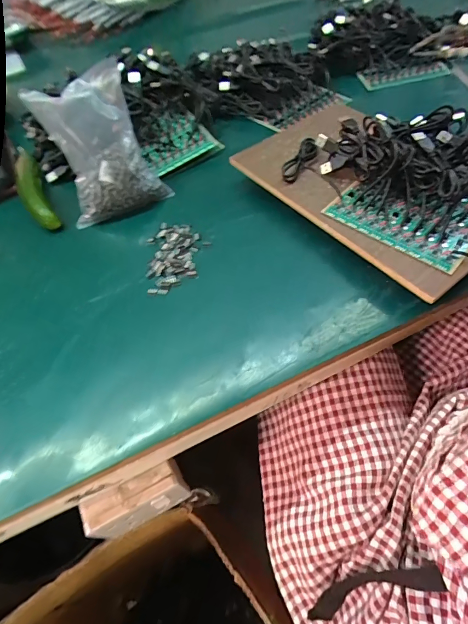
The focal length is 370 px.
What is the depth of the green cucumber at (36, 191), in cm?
49.5
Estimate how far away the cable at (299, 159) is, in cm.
44.4
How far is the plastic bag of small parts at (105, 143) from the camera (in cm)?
46.3
